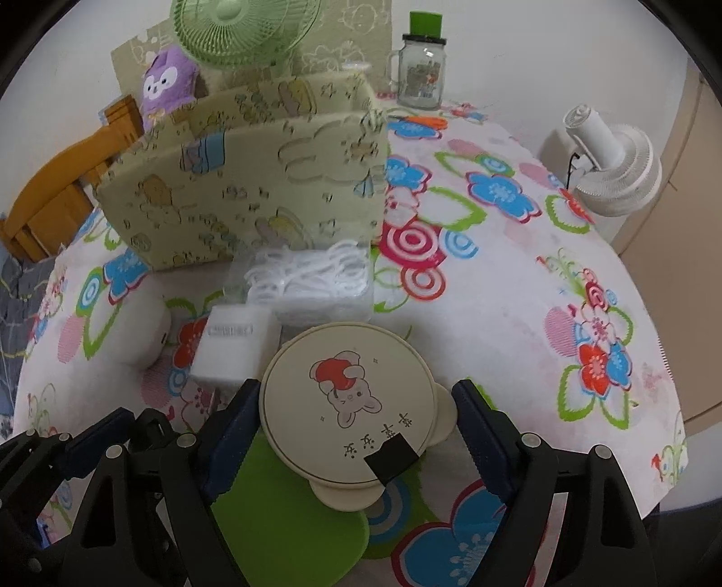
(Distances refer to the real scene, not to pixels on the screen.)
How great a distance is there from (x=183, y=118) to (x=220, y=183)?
170 mm

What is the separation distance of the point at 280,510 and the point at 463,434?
89 mm

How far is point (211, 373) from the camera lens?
11.9cm

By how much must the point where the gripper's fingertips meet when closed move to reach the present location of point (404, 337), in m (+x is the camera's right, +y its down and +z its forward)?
(0.025, -0.020, 0.026)

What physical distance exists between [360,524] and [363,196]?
170mm

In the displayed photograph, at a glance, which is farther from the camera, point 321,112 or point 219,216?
point 321,112

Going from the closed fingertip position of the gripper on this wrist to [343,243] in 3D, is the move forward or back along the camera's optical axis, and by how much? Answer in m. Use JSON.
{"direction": "forward", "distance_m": 0.043}

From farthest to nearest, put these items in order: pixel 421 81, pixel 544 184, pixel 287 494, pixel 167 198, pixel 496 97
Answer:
1. pixel 496 97
2. pixel 421 81
3. pixel 544 184
4. pixel 167 198
5. pixel 287 494

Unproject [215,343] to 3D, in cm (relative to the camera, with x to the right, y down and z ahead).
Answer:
(-7.4, 1.8, 12.9)

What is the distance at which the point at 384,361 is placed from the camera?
0.382ft

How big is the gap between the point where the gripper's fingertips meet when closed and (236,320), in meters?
0.072

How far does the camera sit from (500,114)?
484 mm

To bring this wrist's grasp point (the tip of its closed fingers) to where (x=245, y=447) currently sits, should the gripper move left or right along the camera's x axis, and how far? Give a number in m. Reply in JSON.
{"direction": "left", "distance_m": 0.043}

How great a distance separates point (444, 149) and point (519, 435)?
0.315m

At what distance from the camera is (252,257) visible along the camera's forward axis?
172 mm

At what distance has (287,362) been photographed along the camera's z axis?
0.373 ft

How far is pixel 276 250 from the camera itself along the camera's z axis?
0.173m

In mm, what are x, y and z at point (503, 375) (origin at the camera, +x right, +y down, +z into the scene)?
(83, 38, 141)

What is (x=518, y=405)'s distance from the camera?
13.0cm

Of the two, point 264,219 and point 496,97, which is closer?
point 264,219

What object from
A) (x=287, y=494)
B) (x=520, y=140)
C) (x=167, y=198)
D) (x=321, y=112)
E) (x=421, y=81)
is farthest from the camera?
(x=520, y=140)

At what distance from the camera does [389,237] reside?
0.648 ft

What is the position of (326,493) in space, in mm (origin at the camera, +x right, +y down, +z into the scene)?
(-12, 67, 85)

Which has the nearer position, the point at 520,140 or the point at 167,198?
the point at 167,198

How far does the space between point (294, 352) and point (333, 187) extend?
3.61 inches

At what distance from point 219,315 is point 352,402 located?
0.087 meters

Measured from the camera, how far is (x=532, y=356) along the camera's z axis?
145 millimetres
